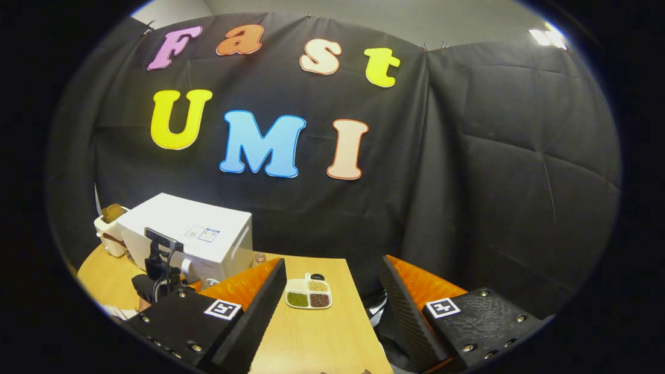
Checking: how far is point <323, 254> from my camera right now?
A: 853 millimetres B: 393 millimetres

A

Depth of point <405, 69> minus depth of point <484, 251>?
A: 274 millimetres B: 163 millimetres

A

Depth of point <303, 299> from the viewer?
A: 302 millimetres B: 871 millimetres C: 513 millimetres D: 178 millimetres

C

